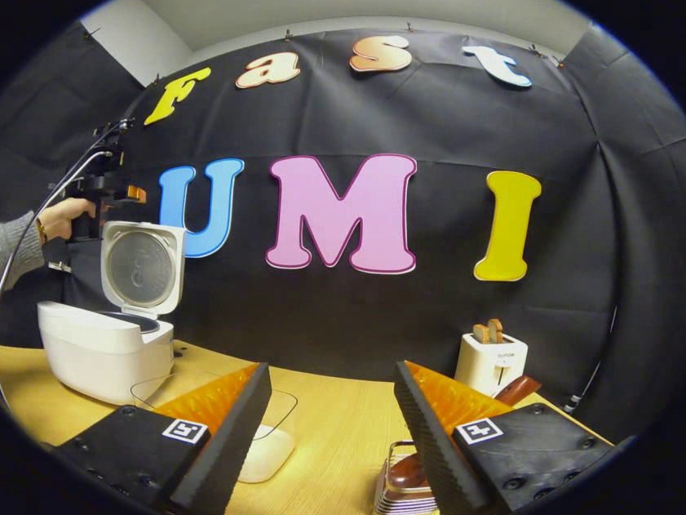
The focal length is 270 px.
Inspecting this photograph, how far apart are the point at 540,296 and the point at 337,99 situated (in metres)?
0.815

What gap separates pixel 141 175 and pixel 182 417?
3.146 feet

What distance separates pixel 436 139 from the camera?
55.9 cm

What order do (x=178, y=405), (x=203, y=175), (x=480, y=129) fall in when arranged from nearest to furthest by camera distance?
1. (x=178, y=405)
2. (x=480, y=129)
3. (x=203, y=175)

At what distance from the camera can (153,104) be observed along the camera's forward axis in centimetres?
70.9

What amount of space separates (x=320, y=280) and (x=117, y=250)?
1.744 ft

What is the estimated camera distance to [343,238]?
595mm

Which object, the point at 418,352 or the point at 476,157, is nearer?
the point at 476,157

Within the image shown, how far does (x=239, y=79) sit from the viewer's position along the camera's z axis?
662 millimetres

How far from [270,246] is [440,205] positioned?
423 millimetres

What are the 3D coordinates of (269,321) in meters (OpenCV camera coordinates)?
(-0.196, 0.198, 0.666)

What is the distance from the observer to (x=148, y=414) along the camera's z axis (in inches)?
2.38

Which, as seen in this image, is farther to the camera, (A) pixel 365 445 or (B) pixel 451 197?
(B) pixel 451 197

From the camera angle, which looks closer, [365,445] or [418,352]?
[365,445]

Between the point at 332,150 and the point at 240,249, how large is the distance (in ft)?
1.215

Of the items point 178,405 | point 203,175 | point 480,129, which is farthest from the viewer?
point 203,175

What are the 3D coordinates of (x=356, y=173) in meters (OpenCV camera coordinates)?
(0.032, -0.224, 0.586)

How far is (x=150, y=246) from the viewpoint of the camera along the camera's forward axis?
1.598ft

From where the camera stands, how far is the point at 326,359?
65.7cm

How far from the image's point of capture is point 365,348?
0.632 meters

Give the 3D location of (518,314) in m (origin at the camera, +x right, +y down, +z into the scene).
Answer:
(0.454, 0.167, 0.550)

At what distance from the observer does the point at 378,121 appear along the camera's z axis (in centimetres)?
58.8

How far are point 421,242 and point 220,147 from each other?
2.059 feet
